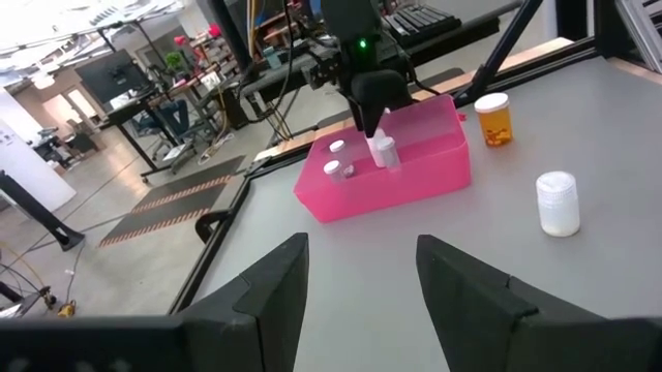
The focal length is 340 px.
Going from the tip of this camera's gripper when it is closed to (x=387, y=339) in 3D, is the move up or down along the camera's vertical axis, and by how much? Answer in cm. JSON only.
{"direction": "down", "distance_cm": 12.6}

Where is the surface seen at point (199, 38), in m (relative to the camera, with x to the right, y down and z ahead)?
(-1.788, -1.998, 4.412)

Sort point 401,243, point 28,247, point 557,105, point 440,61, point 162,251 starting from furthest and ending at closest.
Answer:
point 28,247 > point 162,251 > point 440,61 > point 557,105 > point 401,243

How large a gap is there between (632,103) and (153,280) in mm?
2597

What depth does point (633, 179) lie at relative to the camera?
34.5 centimetres

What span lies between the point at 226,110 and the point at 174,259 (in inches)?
97.10

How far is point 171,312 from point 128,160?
5.553 meters

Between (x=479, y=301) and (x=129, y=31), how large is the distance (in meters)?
5.425

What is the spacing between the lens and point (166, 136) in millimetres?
4417

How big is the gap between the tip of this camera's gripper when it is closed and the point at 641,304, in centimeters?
27.9

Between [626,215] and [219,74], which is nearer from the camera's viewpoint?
[626,215]

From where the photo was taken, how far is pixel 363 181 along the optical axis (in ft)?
1.510

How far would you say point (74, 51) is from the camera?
170.58 inches

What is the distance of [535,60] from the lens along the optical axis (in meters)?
0.626

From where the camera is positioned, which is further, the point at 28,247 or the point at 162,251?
the point at 28,247

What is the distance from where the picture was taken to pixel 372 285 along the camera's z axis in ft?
1.248

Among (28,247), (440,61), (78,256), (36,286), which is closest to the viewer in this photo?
(440,61)

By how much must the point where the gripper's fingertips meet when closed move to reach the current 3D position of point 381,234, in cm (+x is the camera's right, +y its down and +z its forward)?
(5.2, 4.0, 33.3)

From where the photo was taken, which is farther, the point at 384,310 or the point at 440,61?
the point at 440,61

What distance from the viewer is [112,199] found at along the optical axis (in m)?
4.291

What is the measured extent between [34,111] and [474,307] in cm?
612.2

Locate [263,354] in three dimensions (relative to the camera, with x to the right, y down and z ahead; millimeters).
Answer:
(-13, 30, 60)

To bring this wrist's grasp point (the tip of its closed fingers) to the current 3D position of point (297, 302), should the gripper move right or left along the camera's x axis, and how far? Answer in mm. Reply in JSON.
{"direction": "left", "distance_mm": 20}

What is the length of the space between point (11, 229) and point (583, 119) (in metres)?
5.835

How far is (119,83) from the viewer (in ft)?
11.801

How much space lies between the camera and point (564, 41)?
0.680 meters

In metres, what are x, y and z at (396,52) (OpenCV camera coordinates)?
(0.106, -0.233, 0.567)
